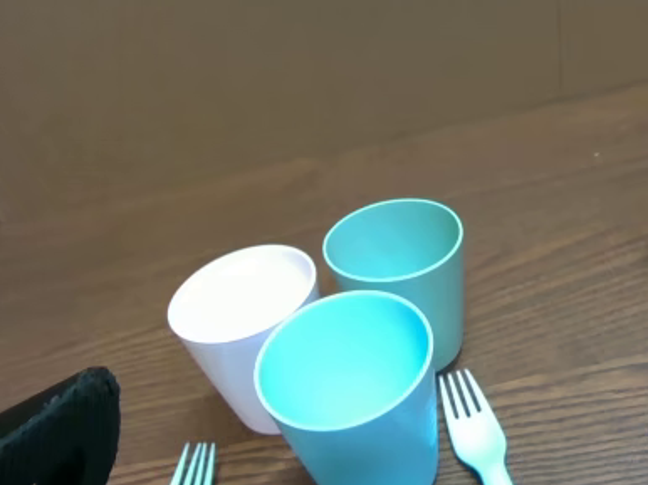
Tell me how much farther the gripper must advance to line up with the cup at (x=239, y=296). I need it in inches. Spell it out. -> seven inches
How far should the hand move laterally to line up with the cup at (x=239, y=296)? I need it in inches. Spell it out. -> left by three inches
